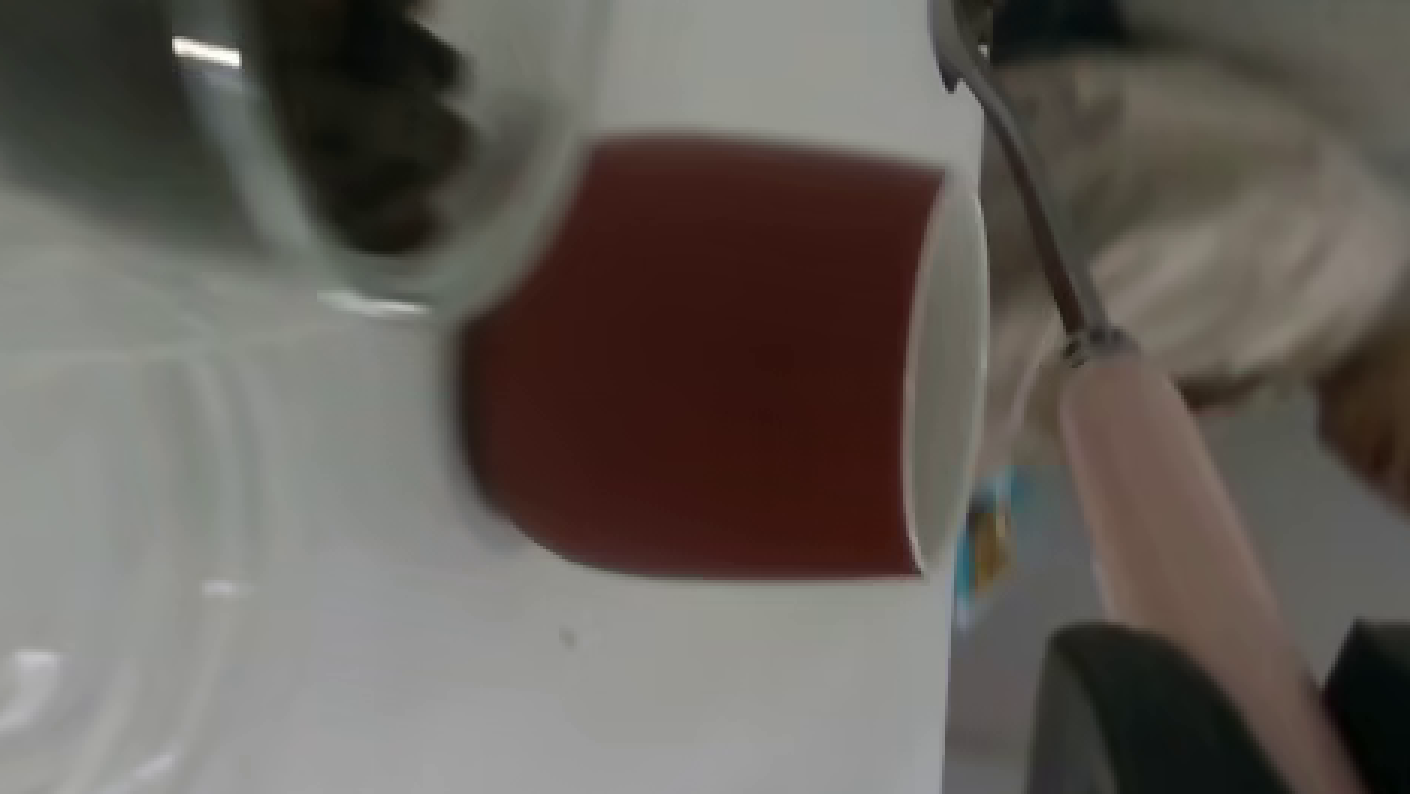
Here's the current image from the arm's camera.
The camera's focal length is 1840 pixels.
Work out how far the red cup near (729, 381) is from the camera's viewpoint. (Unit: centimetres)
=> About 32.9 cm.
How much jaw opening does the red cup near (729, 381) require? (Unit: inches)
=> About 4.2 in.
